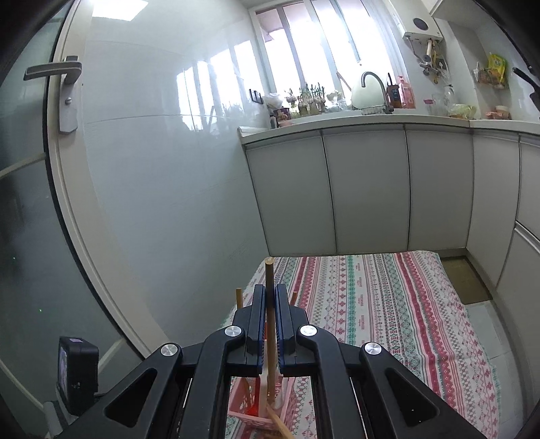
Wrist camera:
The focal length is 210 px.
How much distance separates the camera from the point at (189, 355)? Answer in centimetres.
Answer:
6.6 centimetres
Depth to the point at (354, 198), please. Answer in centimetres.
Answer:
93.6 centimetres
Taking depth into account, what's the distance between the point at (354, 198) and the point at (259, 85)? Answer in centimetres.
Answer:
105.6 centimetres
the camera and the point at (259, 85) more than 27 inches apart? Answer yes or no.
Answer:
Yes
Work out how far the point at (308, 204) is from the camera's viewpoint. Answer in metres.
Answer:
1.032 metres
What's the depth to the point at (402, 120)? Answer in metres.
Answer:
0.677 metres
